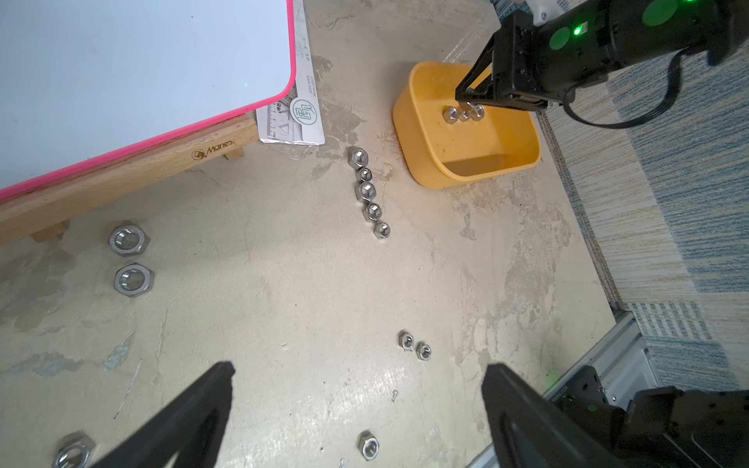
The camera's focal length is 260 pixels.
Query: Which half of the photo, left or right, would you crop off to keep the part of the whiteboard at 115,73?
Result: right
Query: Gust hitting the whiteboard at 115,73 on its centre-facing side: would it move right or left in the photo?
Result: left
